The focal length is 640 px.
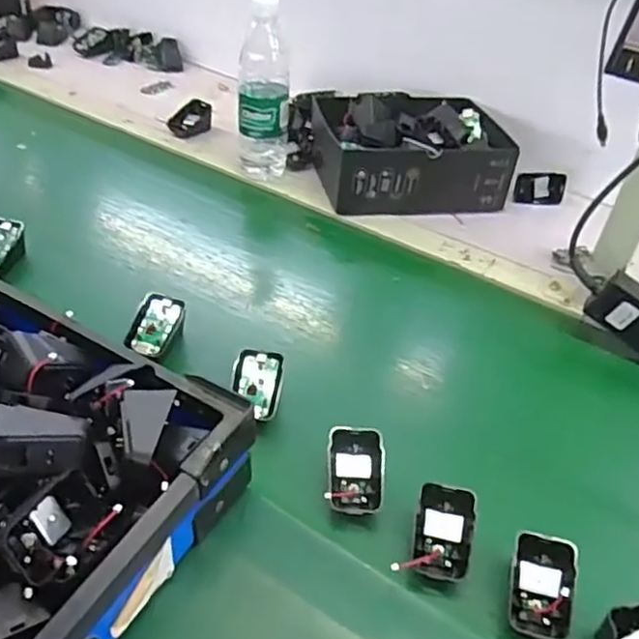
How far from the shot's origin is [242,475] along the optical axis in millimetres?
498

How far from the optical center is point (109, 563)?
1.242 feet

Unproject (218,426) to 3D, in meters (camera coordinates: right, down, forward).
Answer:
(-0.072, 0.077, 0.457)

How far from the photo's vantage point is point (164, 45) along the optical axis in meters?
1.238

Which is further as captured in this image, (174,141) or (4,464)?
(174,141)

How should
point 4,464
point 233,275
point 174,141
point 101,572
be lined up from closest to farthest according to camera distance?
point 101,572 < point 4,464 < point 233,275 < point 174,141

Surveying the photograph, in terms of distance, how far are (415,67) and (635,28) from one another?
600 millimetres

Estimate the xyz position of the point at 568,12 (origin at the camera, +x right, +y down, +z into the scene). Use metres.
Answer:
(0.384, -0.473, 1.017)

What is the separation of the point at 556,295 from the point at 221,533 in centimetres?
48.1

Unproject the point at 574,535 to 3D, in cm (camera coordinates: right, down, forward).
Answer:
(33.9, 28.7, 85.2)

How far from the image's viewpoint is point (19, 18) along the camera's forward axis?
130.2 centimetres

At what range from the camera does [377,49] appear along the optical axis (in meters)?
1.121

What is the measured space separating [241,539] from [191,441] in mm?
96

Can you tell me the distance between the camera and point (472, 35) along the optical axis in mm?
1086

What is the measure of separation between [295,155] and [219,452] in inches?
23.94

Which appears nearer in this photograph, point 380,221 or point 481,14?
point 380,221

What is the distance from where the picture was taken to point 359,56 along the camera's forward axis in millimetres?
1130

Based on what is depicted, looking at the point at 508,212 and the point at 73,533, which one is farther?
the point at 508,212

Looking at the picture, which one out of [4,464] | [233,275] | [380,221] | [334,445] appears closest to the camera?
[4,464]

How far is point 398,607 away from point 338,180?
529 mm

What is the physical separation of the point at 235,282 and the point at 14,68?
0.746 m

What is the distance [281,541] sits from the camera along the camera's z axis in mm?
500

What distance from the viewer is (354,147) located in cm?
82.3
